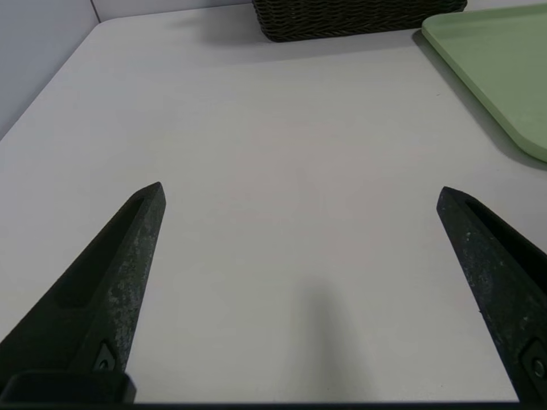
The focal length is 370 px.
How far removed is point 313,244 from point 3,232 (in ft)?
0.696

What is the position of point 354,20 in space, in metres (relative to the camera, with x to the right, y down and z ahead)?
(0.092, -0.209, 0.417)

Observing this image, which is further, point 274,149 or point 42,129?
point 42,129

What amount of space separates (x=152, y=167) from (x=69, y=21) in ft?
1.122

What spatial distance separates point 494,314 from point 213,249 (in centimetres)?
16.1

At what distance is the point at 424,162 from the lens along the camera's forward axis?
0.262m

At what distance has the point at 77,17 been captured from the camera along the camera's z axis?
50.5 centimetres

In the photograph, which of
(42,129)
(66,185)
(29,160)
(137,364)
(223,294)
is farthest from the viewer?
(42,129)

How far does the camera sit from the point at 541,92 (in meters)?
0.308

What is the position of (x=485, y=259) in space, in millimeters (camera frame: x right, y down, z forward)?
(56, 15, 97)

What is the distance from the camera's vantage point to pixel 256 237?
0.227 metres

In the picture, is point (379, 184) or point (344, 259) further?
point (379, 184)

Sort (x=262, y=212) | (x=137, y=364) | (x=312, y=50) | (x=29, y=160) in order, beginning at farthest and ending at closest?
1. (x=312, y=50)
2. (x=29, y=160)
3. (x=262, y=212)
4. (x=137, y=364)

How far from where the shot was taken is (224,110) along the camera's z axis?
0.338 metres

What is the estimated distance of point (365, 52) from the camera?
398 millimetres

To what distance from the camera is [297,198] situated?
247mm

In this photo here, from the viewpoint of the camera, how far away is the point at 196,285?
206mm

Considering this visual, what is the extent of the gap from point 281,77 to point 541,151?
0.236 m

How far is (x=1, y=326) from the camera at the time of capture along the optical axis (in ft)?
0.649

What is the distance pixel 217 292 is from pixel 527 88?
311 mm

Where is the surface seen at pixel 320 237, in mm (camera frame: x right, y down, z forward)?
(28, 20, 222)

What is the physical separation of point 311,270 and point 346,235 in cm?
3.3

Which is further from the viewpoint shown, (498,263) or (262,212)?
(262,212)
